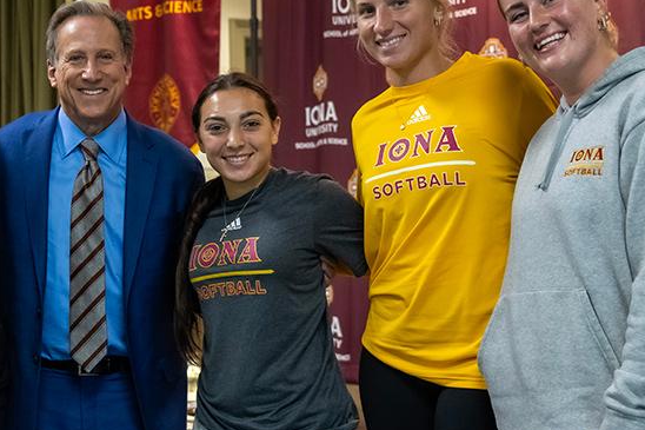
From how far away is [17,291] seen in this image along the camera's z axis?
2.15 m

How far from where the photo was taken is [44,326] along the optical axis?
2139mm

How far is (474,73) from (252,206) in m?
0.47

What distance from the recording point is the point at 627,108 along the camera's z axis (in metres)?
1.54

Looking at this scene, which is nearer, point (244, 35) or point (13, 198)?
point (13, 198)

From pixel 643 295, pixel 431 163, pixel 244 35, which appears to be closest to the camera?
pixel 643 295

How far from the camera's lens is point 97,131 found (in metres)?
2.25

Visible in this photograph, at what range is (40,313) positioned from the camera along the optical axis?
6.98 feet

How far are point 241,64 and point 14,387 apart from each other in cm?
495

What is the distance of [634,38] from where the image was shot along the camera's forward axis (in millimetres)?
4039

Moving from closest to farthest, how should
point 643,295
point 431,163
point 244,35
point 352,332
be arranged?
point 643,295
point 431,163
point 352,332
point 244,35

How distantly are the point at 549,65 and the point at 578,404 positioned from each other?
501 millimetres

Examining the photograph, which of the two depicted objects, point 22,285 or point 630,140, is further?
point 22,285

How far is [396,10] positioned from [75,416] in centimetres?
98

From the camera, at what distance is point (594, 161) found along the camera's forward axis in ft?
5.12

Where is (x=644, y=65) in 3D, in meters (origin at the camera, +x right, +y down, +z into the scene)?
(0.44, -0.21, 1.57)

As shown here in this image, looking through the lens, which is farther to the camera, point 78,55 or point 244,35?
point 244,35

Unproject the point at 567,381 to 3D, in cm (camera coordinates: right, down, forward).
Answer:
(34, 23, 156)

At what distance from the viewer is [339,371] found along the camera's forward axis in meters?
2.13

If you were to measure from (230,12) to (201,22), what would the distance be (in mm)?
1631

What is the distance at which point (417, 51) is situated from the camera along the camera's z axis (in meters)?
2.04

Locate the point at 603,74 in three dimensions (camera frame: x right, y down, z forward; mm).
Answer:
(400, -199, 1627)

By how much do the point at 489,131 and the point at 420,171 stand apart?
0.44ft
